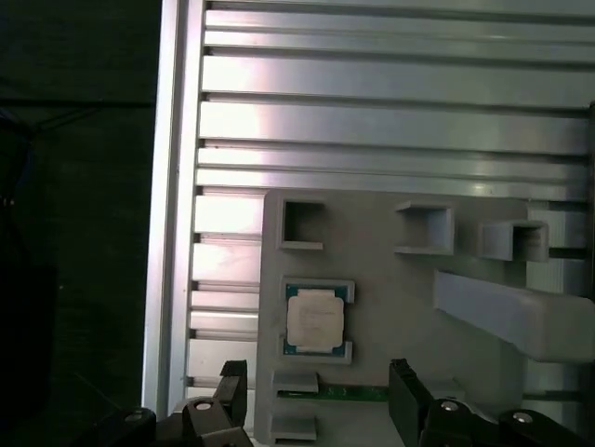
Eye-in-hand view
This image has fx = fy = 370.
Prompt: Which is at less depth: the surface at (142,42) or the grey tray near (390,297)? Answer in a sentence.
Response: I'd say the grey tray near (390,297).

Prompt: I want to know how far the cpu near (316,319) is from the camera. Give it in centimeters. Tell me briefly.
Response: Depth: 28.7 cm.

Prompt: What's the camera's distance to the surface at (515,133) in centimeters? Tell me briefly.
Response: Approximately 31.1 cm.

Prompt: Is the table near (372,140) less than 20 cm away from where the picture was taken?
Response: No

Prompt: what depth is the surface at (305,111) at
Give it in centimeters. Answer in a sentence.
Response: The surface at (305,111) sits about 31.2 cm away.

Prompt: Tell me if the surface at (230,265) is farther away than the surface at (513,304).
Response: Yes

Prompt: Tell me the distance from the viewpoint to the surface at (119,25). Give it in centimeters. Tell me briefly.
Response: 117.7 cm from the camera.

